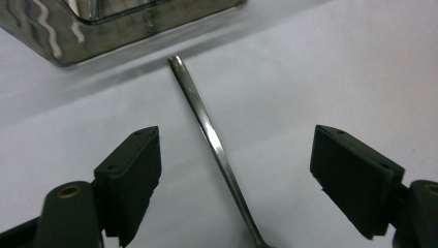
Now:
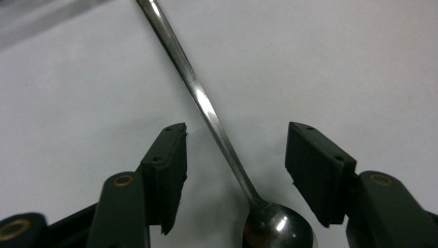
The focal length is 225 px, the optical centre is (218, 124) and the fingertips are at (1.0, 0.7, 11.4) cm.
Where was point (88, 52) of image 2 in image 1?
[131, 111]
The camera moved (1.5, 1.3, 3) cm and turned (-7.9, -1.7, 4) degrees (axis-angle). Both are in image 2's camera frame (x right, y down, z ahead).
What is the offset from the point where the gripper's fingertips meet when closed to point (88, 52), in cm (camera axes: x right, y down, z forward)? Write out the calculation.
Same point in image 1: (131, 111)
Lens distortion: small
Without the rotation = (131, 111) rotated by (7.9, 1.7, -4) degrees = (136, 86)
Shift in x = 136 − 88 = 48 px
Pixels from centre = 136 − 218 = -82 px
Depth = (focal length × move right − pixels from centre × move ahead) ÷ shift = (225 × 1.5 − (-82) × 3) ÷ 48 = (337.5 − (-246)) ÷ 48 = 583.5 ÷ 48 = 12.2 cm
Right of the camera ≈ -7.2 cm
Down from the camera ≈ -3.9 cm
Offset = (right, down, depth) − fingertips = (-7.2, -3.9, 12.2) − (1.0, 0.7, 11.4) = (-8.2, -4.6, 0.8) cm
If I closed now, would that point be between the fingertips? no
